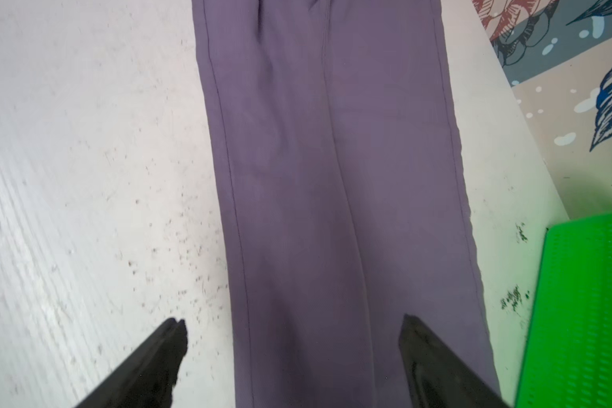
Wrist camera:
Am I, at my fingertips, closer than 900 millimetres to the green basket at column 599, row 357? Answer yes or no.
Yes.

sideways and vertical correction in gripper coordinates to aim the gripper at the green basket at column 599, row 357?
Right: 319 millimetres, then down: 190 millimetres.

